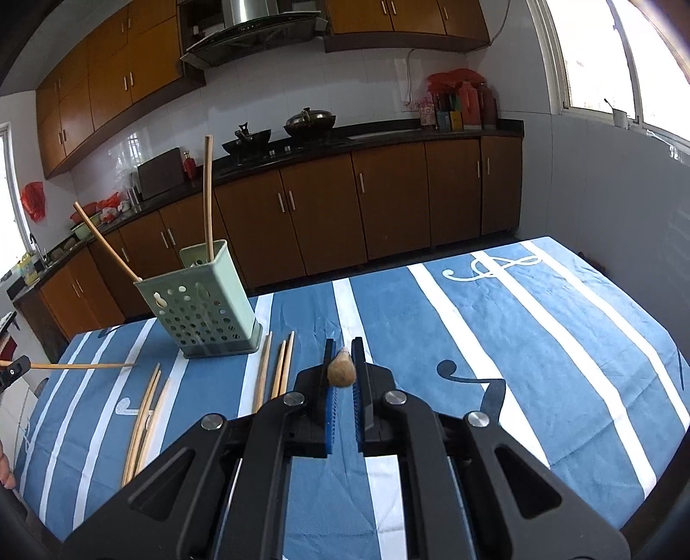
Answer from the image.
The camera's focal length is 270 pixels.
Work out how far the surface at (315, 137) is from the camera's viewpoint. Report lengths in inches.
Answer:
Approximately 55.9 inches
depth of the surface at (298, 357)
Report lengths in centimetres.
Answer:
Approximately 31.7 centimetres
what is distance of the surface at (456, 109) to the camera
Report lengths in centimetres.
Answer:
Approximately 147.3 centimetres
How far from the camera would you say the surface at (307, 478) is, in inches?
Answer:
Approximately 7.3 inches
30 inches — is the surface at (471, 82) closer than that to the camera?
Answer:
No
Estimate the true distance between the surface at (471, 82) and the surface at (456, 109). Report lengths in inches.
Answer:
Approximately 9.7 inches
